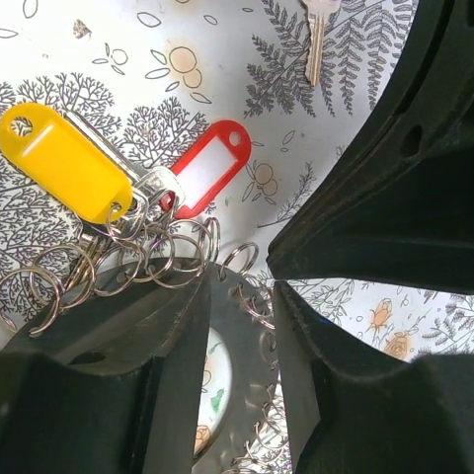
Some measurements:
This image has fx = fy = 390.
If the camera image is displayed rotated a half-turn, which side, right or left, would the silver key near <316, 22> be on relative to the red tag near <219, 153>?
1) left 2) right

1)

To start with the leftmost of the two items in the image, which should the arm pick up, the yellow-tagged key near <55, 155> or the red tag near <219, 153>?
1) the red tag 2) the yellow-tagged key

2)

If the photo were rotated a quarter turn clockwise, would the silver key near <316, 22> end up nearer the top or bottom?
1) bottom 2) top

1)

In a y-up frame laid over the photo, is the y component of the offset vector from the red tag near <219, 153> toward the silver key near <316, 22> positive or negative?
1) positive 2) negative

1)

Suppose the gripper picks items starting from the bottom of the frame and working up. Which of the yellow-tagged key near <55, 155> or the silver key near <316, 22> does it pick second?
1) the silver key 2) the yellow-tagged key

1)

